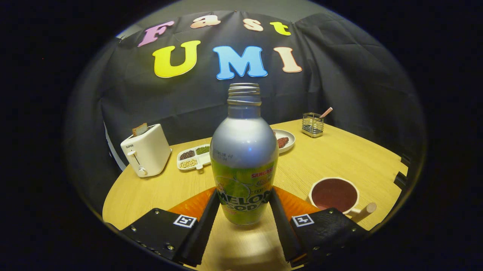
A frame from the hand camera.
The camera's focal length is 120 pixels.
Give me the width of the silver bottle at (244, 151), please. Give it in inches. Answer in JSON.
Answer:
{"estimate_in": 2.2}
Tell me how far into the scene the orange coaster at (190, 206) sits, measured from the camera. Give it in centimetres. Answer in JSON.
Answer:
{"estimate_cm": 9.2}
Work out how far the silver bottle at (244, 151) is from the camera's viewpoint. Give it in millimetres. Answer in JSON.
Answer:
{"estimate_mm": 84}
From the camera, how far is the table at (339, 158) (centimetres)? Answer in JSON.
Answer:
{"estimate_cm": 29.4}
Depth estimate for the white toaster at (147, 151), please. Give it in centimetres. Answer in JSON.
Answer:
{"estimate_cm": 30.2}
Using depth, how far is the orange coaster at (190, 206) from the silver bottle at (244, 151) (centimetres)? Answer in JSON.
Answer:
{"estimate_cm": 8.0}
